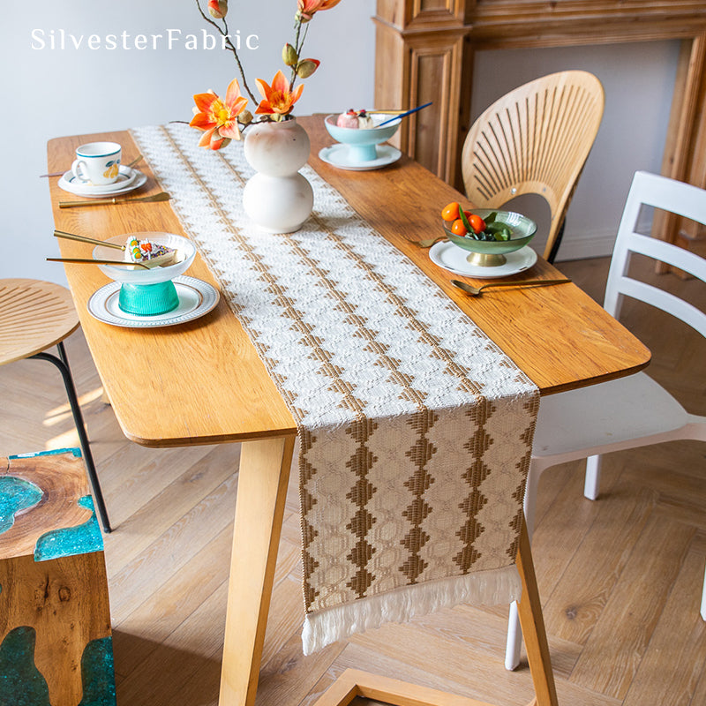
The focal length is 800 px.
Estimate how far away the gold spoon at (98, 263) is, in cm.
115.6
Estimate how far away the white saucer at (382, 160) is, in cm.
187.3
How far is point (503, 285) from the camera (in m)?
1.312
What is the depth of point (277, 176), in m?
1.437
